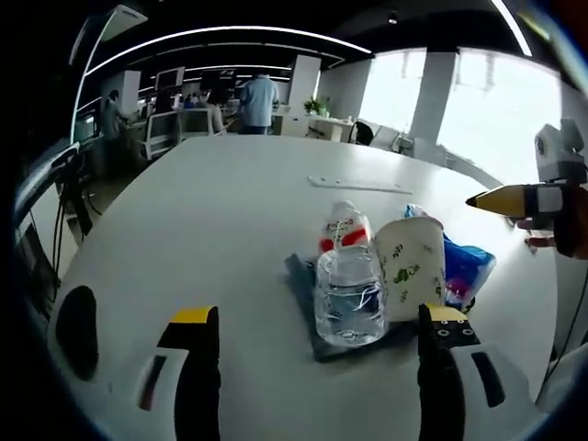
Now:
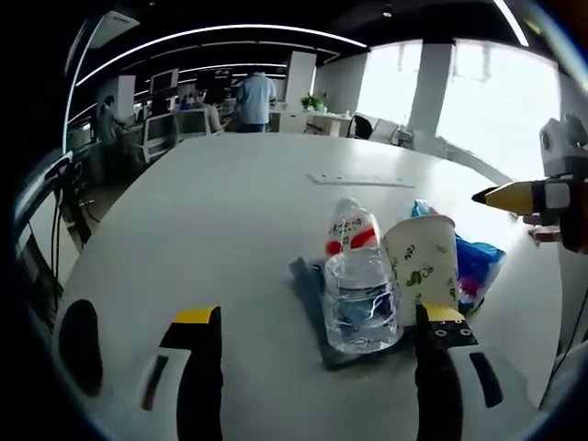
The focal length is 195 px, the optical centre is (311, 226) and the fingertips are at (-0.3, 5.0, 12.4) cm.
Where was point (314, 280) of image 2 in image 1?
[307, 275]
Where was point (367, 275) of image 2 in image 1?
[357, 271]
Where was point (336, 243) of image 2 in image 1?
[329, 240]
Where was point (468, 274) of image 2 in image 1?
[457, 276]
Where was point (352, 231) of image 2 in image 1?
[344, 230]
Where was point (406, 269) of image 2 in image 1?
[394, 267]
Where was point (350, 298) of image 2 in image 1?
[340, 292]
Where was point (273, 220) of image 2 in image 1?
[271, 220]
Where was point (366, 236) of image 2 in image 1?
[357, 235]
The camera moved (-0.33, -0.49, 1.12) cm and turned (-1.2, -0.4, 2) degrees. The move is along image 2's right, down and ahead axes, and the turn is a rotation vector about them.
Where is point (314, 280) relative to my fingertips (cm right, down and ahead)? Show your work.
Same point in image 1: (307, 275)
Lens distortion: small
Corrected for the turn = (307, 275) rotated by (1.2, 0.4, -2) degrees = (310, 271)
Shift in y = 271 - 280 = -9 px, too small to triangulate
Depth by eye ≈ 16.4 cm
Right of the camera ≈ 0.2 cm
Down from the camera ≈ 4.7 cm
From the fingertips = (right, down, depth) - fingertips = (0.2, 4.7, 16.4) - (-0.3, 5.0, 12.4) = (0.5, -0.3, 4.0) cm
Is that point where the fingertips would close? no
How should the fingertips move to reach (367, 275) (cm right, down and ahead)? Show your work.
Same point in image 1: (357, 271)
Lens distortion: small
Corrected for the turn = (357, 271) rotated by (1.2, 0.4, -2) degrees = (360, 265)
Shift in y = 265 - 275 = -10 px
Pixels from centre = 265 - 226 = 39 px
Depth = (focal length * move down - pixels from centre * move ahead) / shift = (195 * (-0.49) - 39 * 1.12) / (-10) = (-95.55 - 43.68) / (-10) = -139.23 / (-10) = 13.9 cm
Right of the camera ≈ 4.2 cm
Down from the camera ≈ 3.7 cm
From the fingertips = (right, down, depth) - fingertips = (4.2, 3.7, 13.9) - (-0.3, 5.0, 12.4) = (4.5, -1.3, 1.5) cm
Is that point where the fingertips would close? maybe
